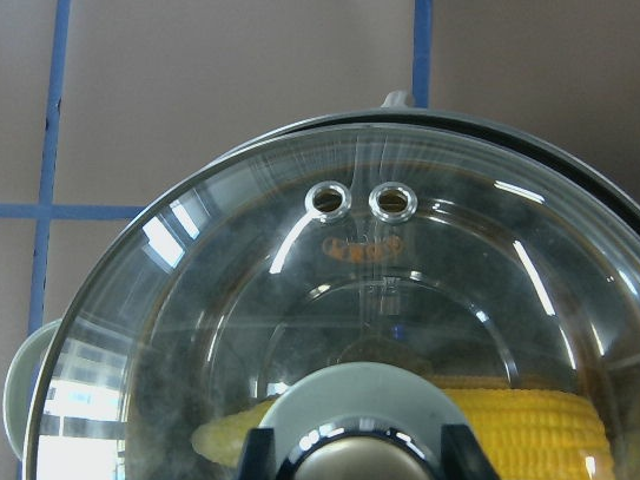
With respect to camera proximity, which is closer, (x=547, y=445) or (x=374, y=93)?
(x=547, y=445)

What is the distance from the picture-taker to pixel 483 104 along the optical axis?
0.330m

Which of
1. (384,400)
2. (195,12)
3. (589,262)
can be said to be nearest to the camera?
(384,400)

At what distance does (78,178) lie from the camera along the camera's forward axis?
362mm

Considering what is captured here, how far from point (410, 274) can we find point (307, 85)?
0.169m

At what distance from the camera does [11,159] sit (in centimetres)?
37.1

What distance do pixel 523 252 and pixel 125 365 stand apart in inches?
6.52

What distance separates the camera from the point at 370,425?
141mm

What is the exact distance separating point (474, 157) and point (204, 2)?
245 millimetres

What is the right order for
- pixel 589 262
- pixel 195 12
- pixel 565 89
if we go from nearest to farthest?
1. pixel 589 262
2. pixel 565 89
3. pixel 195 12

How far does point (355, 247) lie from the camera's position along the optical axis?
0.739ft

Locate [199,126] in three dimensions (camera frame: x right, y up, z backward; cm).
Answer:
(-7.8, 7.3, -35.4)

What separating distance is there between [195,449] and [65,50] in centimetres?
29.0

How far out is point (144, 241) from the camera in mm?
212

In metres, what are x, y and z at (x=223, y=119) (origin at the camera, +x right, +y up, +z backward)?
(-0.062, 0.077, -0.352)

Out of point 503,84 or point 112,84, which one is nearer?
point 503,84

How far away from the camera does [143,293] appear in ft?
0.712

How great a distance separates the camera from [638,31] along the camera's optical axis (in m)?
0.322

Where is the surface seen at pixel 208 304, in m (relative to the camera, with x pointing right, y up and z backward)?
(-0.047, -0.027, -0.226)

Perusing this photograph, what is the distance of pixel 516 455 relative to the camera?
0.211 m

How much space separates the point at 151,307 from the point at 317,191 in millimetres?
82

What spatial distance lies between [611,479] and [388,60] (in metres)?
0.254
